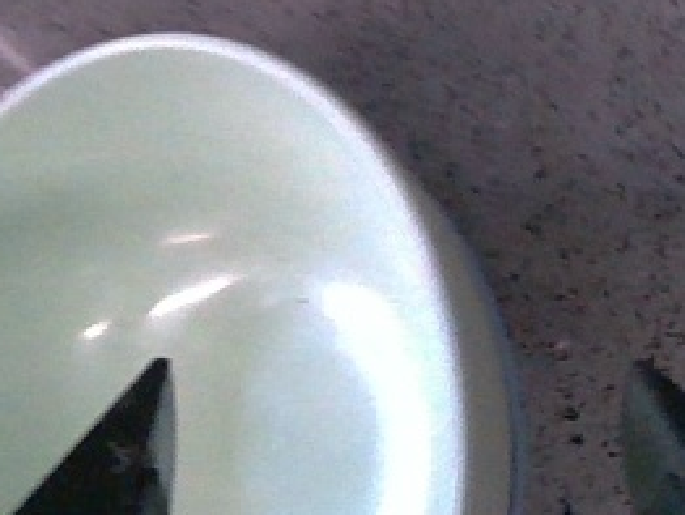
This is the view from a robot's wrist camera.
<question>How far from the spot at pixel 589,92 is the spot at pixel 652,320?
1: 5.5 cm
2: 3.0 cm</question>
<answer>1</answer>
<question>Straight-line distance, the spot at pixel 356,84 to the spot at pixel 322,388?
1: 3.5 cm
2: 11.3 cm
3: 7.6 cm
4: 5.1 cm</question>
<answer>3</answer>
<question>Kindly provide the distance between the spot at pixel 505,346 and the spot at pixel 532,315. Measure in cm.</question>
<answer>1.5 cm.</answer>
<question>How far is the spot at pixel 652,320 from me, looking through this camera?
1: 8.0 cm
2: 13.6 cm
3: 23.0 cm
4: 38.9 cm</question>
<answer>3</answer>
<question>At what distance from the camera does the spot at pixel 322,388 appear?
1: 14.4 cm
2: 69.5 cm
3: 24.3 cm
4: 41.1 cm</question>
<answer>3</answer>
